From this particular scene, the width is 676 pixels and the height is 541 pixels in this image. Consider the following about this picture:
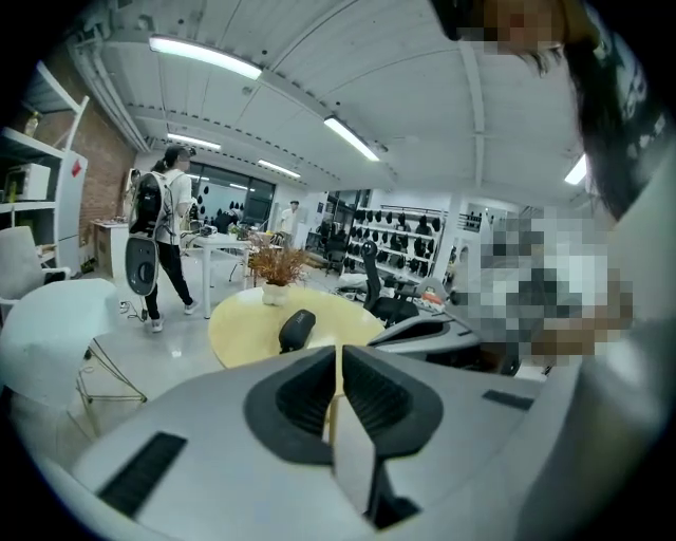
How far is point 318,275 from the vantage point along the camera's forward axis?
3.816 metres

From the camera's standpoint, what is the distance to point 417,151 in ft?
7.328

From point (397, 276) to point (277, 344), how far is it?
3.012 m

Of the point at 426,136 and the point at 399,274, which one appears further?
the point at 399,274

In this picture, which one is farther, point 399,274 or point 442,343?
point 399,274

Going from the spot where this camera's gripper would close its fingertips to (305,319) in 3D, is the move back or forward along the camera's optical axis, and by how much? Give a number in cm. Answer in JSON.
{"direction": "forward", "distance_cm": 30.9}

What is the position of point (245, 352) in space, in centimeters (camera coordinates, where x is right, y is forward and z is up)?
(-21.6, 31.2, -19.5)

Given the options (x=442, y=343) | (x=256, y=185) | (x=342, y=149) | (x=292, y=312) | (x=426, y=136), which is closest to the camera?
(x=442, y=343)

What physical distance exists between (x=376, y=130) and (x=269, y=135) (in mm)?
2123

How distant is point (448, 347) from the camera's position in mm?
114

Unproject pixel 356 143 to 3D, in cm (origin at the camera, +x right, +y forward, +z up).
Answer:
(26.1, 198.2, 185.0)

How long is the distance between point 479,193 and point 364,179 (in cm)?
271.1

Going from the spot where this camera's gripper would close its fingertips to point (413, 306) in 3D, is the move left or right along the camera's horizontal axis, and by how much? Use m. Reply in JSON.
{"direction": "right", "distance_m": 0.808}

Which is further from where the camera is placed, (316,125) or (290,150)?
(290,150)

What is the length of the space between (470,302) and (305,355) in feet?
0.569

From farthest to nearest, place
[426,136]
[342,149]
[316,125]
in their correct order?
1. [342,149]
2. [316,125]
3. [426,136]

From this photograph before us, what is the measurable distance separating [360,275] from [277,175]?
4.065 metres

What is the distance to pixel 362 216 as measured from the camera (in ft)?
11.579

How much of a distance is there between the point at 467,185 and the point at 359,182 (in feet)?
8.687

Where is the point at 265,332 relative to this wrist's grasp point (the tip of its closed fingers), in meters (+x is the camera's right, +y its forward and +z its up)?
(-0.212, 0.293, -0.125)

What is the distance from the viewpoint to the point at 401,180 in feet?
11.129

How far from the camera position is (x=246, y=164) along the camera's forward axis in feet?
12.548

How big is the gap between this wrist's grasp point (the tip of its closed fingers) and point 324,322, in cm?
44.0

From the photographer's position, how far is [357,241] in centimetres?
362.9

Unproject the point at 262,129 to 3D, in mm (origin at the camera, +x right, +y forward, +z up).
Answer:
(-1469, 2303, 2683)

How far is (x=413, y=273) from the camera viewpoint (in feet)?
9.438

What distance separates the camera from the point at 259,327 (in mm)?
418
